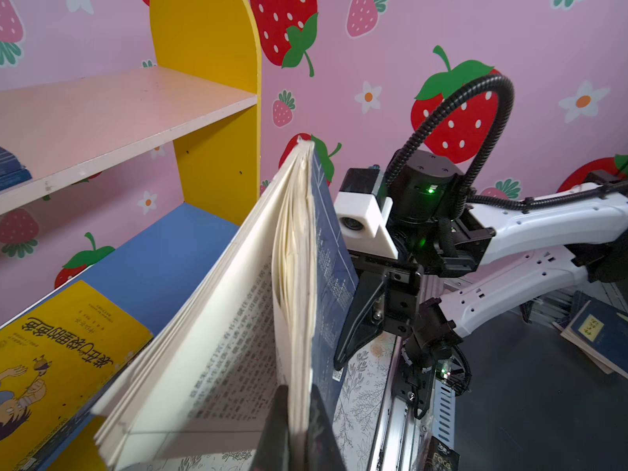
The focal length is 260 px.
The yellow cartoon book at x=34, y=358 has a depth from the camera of 28.8 cm.
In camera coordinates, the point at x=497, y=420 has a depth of 50.9 cm.
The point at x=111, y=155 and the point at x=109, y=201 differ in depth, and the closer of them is the point at x=111, y=155.
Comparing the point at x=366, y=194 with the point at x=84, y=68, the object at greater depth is the point at x=84, y=68.
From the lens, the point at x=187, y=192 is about 59.2 cm away.
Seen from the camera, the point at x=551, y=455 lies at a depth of 48.0 cm.
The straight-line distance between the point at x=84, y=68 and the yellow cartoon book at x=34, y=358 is 51.2 cm.
